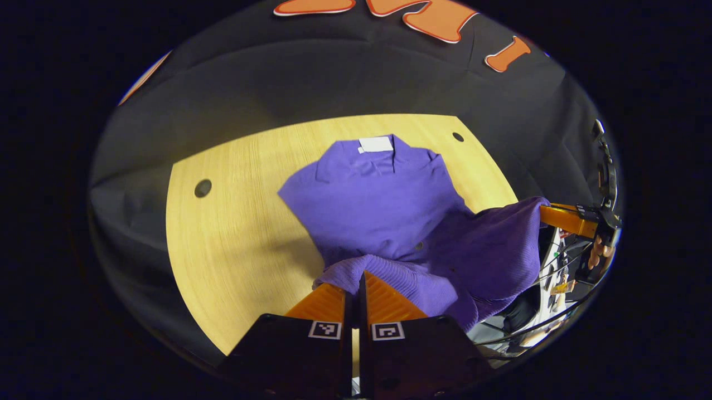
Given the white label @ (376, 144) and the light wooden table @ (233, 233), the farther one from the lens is the white label.
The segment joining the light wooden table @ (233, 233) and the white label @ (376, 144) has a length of 40cm.
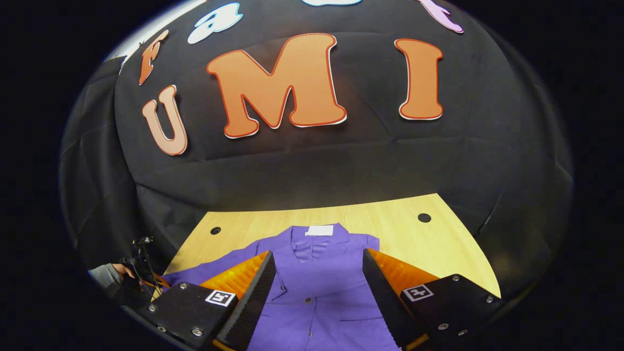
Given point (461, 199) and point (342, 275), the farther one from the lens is point (461, 199).
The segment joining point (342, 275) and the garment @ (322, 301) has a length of 10cm.
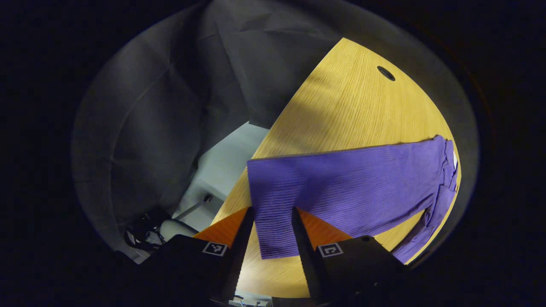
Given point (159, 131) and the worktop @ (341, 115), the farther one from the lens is point (159, 131).
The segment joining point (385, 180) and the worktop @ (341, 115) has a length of 12cm.
